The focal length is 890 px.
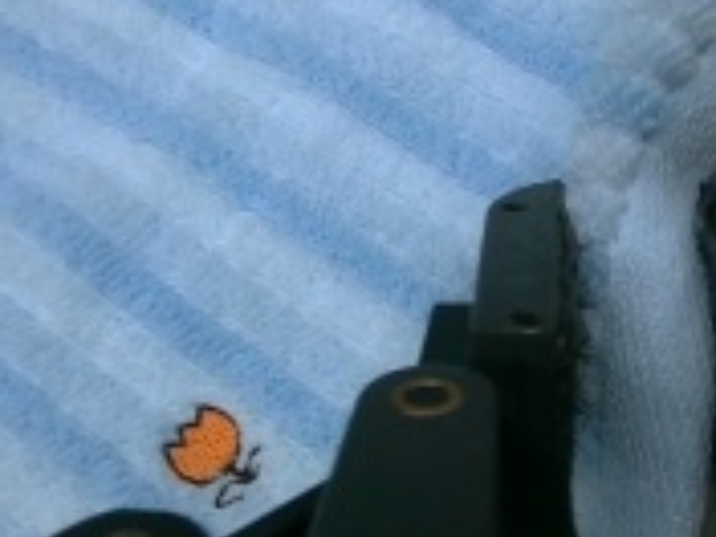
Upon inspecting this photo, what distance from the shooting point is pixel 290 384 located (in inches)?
3.89

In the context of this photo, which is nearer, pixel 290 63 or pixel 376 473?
pixel 376 473

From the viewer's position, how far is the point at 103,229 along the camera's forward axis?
4.83 inches

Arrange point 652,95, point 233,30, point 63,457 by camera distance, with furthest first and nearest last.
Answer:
point 233,30, point 63,457, point 652,95

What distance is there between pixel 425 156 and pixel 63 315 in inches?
1.91

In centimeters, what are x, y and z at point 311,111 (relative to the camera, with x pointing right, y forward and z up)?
(-0.6, 12.1, 2.1)

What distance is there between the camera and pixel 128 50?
0.135m

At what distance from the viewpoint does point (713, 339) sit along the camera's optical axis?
0.078 m

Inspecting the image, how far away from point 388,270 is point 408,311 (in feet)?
0.039

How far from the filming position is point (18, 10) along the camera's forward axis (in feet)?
0.477

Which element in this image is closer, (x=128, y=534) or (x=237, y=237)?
(x=128, y=534)

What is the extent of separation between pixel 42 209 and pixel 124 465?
0.045 metres

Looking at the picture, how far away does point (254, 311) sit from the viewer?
0.112 meters

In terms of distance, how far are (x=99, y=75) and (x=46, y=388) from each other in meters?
0.045

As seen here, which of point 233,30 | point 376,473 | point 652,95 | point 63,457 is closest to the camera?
point 376,473

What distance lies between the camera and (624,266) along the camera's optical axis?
0.080 meters

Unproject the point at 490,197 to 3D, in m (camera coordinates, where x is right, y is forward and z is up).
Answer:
(0.014, 0.093, 0.008)

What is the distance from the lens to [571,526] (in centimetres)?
7.5

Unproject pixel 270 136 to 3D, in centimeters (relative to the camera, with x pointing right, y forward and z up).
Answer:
(-1.1, 12.1, 1.8)

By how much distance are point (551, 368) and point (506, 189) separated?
2.8 centimetres

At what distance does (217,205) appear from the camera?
0.119 meters

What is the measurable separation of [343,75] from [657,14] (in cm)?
4.9

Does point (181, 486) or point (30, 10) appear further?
point (30, 10)
